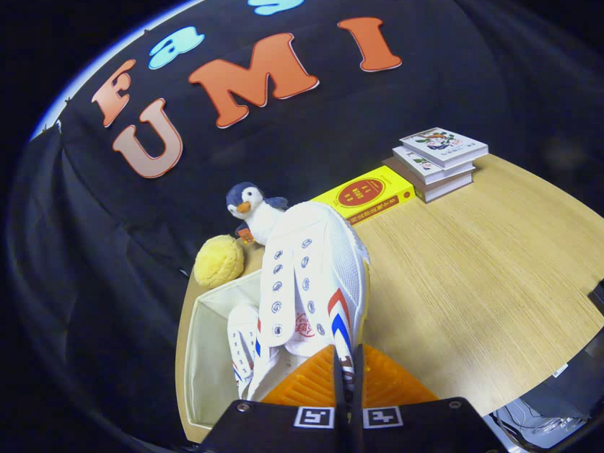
- What's the camera's distance to the spot at pixel (444, 345)? Answer in a sentence.
- It's roughly 25.1cm from the lens.
- Of the two, the spot at pixel (445, 200) and the open storage box seen at (206, 355), which one is farther back? Answer in a sentence.
- The spot at pixel (445, 200), it's more distant.
- Along the viewing direction, how far away is the penguin plush seen at (254, 210)? Tell me briefly.
- Close to 61.3cm.
- Distance of the yellow fluffy ball seen at (219, 261) relative to the open storage box seen at (206, 355)? Tell me briefly.
- Somewhere around 32.6cm.
